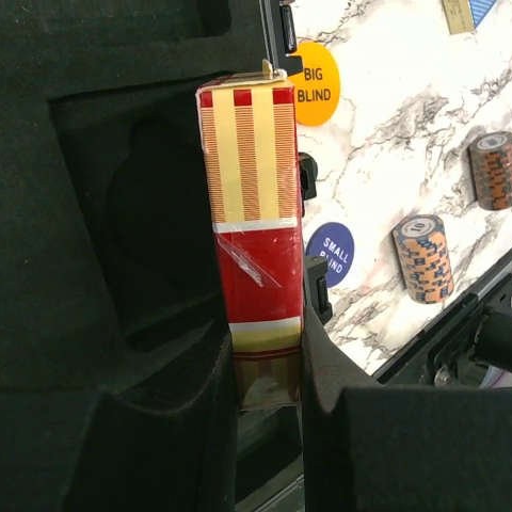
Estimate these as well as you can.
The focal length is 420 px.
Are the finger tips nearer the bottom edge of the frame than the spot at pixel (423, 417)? No.
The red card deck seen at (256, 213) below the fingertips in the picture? No.
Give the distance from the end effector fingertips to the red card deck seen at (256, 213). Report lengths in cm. Around 5.8 centimeters to the red card deck seen at (256, 213).
